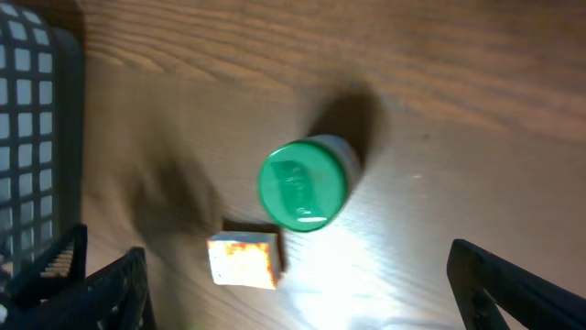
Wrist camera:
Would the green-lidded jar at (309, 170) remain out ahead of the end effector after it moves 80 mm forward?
Yes

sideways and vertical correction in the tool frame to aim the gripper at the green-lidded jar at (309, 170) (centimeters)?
right 1.3, down 2.0

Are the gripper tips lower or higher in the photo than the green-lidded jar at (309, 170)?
Lower

